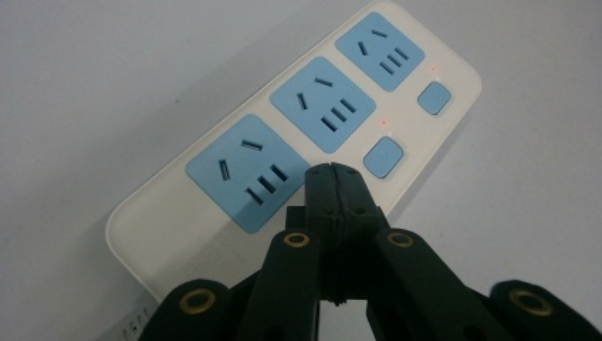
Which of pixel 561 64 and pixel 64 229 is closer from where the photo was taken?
pixel 64 229

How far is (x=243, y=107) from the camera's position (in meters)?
0.120

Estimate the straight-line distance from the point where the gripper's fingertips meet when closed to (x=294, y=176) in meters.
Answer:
0.013

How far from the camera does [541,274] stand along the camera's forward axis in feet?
0.509

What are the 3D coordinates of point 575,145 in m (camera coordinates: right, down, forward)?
(0.168, -0.015, 0.187)

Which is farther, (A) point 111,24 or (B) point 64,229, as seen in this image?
(A) point 111,24

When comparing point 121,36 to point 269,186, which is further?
point 121,36

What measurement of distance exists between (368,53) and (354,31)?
0.041ft

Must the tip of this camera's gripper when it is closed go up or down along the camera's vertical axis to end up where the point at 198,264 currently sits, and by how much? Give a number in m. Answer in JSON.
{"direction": "down", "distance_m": 0.023}

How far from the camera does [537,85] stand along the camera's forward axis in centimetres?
19.7

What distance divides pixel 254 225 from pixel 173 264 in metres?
0.028

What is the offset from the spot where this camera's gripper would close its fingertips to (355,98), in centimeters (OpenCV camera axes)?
(1.4, -3.8, 1.7)

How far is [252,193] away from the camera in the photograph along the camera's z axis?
109 mm

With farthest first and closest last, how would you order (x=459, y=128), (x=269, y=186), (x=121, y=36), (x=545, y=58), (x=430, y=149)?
(x=545, y=58)
(x=459, y=128)
(x=121, y=36)
(x=430, y=149)
(x=269, y=186)

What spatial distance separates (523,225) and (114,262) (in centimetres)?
19.7

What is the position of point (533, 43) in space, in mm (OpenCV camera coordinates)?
(158, -87, 209)

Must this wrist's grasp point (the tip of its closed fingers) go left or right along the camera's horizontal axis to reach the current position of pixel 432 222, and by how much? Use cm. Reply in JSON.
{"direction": "right", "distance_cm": 5.6}

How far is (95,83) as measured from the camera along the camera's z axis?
0.470 ft

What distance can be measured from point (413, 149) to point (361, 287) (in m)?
0.071

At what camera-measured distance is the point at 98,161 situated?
0.436 feet

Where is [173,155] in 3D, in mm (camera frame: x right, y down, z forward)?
(-58, -7, 139)

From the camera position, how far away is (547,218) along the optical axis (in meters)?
0.167

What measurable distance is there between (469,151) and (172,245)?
15.7 centimetres

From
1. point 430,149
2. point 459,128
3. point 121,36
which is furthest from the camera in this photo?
point 459,128

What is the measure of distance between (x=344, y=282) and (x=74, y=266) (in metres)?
0.107

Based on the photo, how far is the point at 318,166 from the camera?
0.382 feet

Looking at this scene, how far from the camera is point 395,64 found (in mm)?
142
